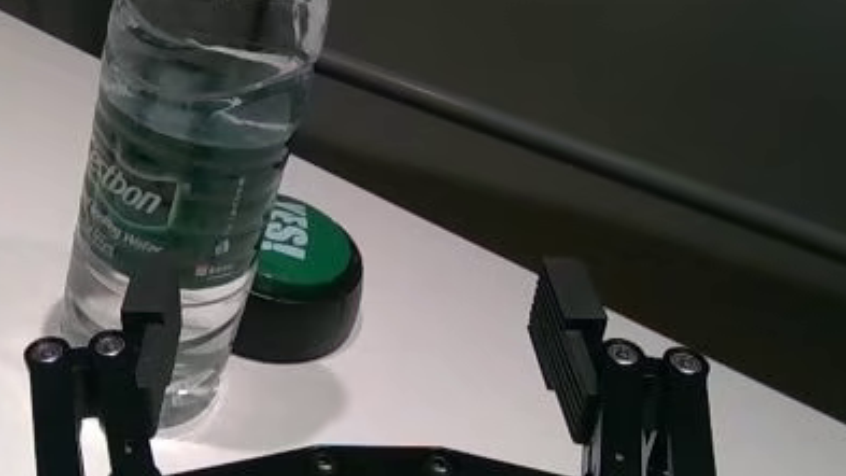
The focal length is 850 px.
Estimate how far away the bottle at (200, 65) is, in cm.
24.3
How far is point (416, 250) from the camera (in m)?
0.452
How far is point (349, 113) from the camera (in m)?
0.986
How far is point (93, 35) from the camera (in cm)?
98.1
